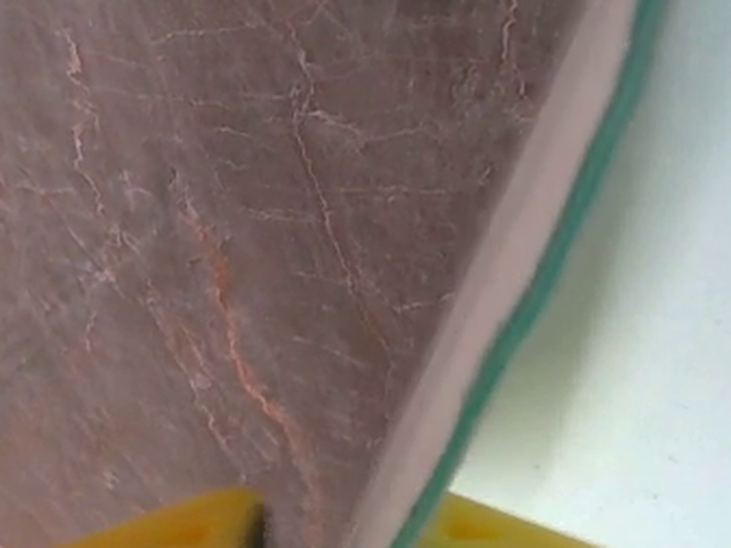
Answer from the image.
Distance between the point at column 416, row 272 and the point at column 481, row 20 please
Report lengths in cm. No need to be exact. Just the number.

7

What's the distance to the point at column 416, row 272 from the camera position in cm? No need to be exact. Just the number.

19

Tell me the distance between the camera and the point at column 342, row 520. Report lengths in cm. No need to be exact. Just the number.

31

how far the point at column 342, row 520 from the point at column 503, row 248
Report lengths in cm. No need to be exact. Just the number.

16

